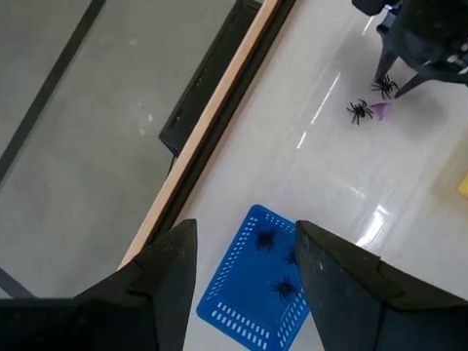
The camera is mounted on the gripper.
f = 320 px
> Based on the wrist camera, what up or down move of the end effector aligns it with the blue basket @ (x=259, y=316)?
26cm down relative to the gripper axis.
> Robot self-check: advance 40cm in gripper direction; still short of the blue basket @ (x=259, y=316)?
No.
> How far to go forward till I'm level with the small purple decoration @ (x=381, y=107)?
33cm.
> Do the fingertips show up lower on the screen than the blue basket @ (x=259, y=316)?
No.
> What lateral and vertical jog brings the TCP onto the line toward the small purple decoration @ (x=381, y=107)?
20cm to the right and 0cm up in the gripper's frame.
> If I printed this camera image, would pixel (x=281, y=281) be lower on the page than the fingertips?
Yes.
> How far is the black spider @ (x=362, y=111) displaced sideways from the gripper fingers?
My estimate is 18cm to the right.
